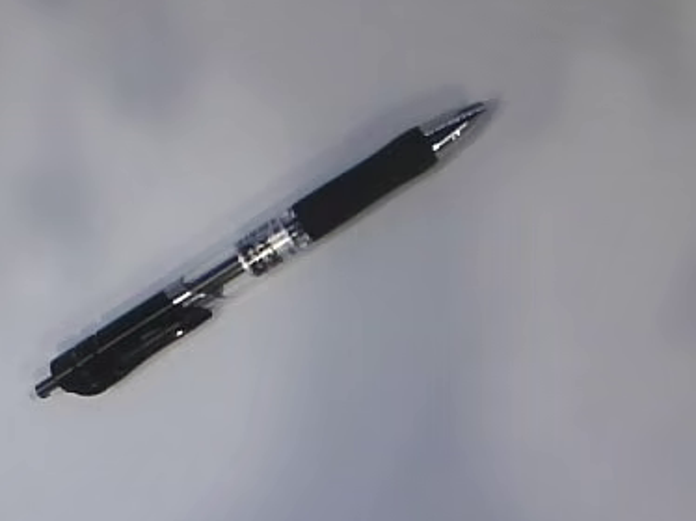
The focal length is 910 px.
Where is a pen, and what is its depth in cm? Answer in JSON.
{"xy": [88, 369], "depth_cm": 26.3}
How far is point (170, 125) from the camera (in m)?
0.253
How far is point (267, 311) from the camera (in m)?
0.260
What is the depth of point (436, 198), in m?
0.244
